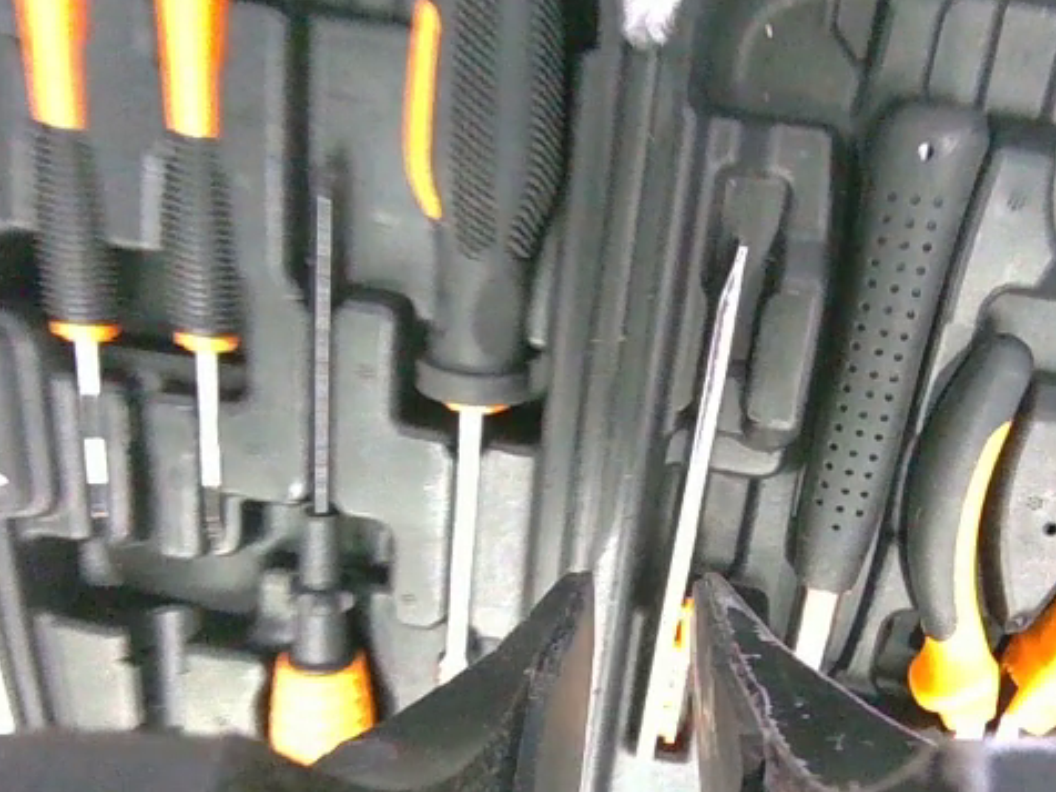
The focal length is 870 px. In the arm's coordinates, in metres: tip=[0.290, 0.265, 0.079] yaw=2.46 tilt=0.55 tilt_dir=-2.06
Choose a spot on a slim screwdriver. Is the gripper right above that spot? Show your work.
Slim screwdriver: at (708, 420)
Spot straight below the gripper: (666, 503)
Error right in the image ≈ 0.009 m
Error up in the image ≈ 0.019 m
Image right, in the arm's axes = (cos(yaw), sin(yaw)) = (cos(2.46), sin(2.46)) = (-0.777, 0.630)
Image up, in the arm's axes = (-sin(yaw), cos(yaw)) = (-0.630, -0.777)
Move = error right × image right + error up × image up = 0.009 × (-0.777, 0.630) + 0.019 × (-0.630, -0.777) = (-0.019, -0.009) m
Target = tip + move = (0.290, 0.265) + (-0.019, -0.009) = (0.271, 0.256) m
Length of the move = √((-0.019)² + (-0.009)²) = 0.021 m
Lined up (within 0.02 m)? 0.021 ≥ 0.02, so no
